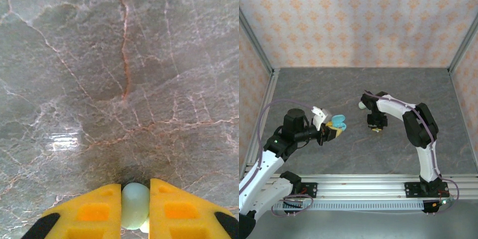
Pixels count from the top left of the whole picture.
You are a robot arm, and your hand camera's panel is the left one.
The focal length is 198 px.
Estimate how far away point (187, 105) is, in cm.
7.5
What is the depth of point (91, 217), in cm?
7.2
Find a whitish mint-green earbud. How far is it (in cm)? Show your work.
Location: (134, 204)
Opposite edges: (135, 182), (135, 229)
Size in the image = 229 - 182 = 47 px
True size ≈ 2.1 cm
Depth = focal length × true size / size in the image = 198 × 2.1 / 47 = 8.8 cm
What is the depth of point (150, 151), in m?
0.084
